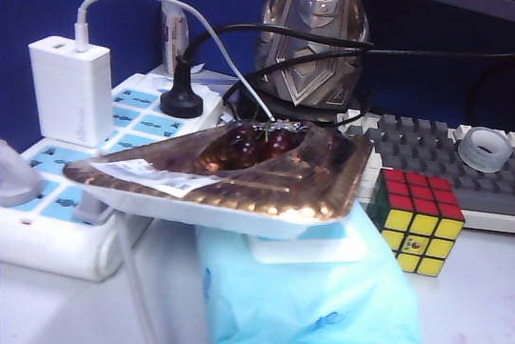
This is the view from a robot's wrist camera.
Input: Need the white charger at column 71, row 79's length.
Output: 73 millimetres
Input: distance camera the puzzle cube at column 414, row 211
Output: 308 millimetres
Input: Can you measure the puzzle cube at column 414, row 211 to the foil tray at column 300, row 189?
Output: 119 millimetres
